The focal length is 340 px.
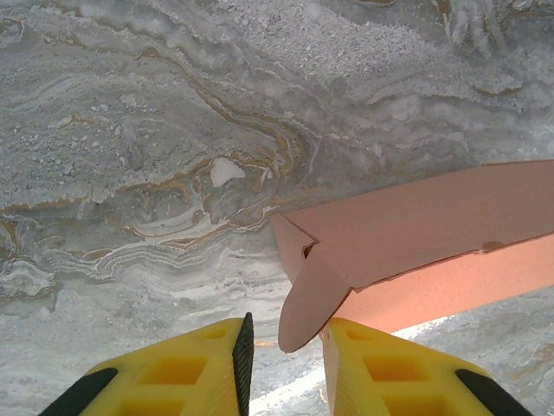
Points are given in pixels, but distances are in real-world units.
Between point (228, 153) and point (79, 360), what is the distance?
15.7 cm

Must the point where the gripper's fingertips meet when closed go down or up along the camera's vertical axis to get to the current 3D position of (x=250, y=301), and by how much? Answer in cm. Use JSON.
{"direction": "down", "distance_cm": 2.5}

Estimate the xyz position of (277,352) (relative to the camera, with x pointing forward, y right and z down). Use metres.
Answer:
(0.220, -0.002, 0.093)

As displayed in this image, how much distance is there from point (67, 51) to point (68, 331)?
0.572 ft

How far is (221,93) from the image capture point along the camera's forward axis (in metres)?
0.223

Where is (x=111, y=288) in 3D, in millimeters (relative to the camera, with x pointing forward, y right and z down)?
(209, -106, 49)

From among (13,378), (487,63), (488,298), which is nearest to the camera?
(488,298)

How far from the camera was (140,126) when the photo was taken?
21.6 centimetres

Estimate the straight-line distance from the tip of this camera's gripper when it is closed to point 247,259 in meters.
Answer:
0.129

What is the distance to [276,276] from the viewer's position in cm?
22.2

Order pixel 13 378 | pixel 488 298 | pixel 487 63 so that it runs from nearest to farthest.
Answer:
pixel 488 298 → pixel 13 378 → pixel 487 63

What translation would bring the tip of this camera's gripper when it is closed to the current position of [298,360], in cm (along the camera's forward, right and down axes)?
(12.8, 1.0, 6.4)

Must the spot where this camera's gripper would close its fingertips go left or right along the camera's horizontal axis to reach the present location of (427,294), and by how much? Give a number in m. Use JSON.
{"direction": "right", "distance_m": 0.048}

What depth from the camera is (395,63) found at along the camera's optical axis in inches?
9.38

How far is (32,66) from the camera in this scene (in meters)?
0.210

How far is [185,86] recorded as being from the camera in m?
0.220

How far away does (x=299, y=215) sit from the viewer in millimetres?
208

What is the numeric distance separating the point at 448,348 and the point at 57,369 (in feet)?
0.833

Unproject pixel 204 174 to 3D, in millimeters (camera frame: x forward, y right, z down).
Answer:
(219, -49, -22)

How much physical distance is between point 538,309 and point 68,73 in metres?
0.359

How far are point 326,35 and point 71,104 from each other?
174 millimetres

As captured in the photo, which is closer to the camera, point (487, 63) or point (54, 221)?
point (54, 221)

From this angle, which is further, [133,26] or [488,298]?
[133,26]

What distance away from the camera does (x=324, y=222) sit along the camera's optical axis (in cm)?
17.7

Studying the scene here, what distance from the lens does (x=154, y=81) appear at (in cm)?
21.8

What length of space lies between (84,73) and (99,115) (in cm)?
2.9
